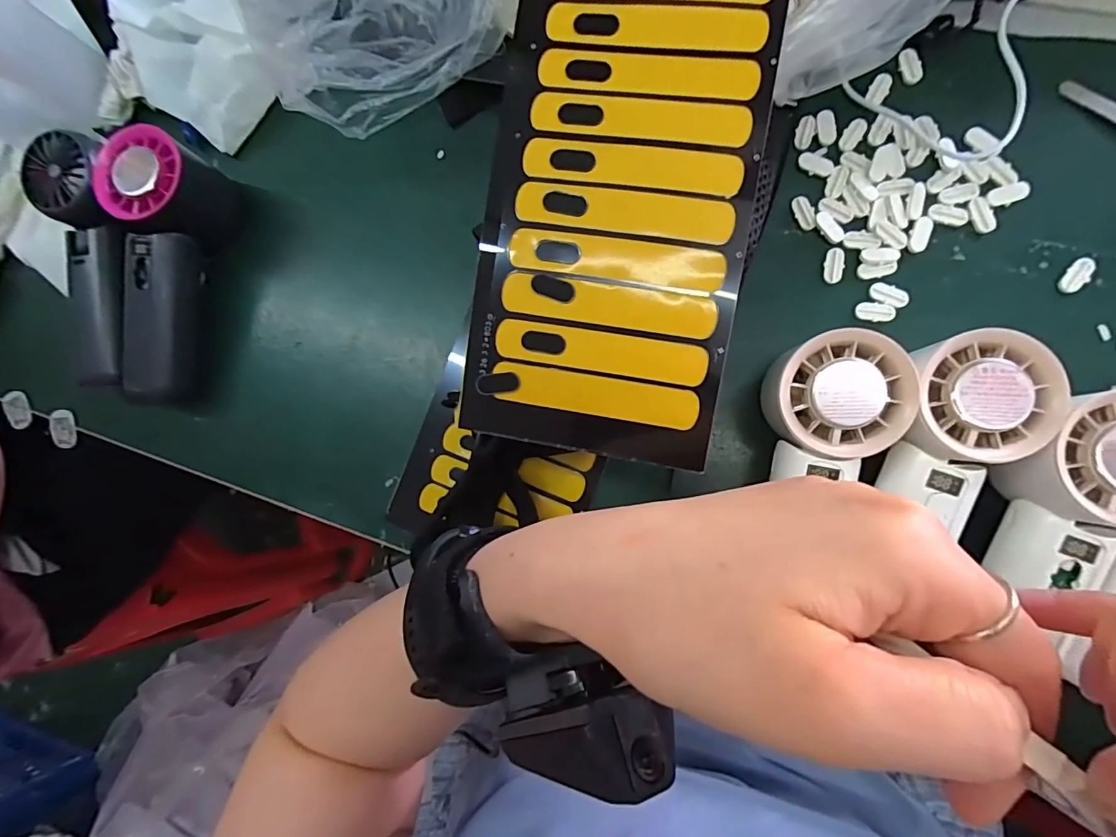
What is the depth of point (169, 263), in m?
0.279
